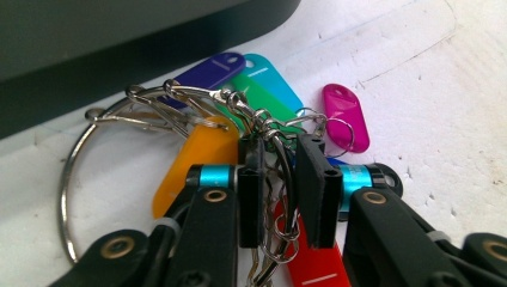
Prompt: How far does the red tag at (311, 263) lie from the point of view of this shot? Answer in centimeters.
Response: 9.2

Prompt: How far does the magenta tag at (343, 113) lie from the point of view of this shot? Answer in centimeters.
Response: 13.7

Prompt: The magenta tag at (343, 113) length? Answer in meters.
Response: 0.040

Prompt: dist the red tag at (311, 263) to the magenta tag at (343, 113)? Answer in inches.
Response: 3.1

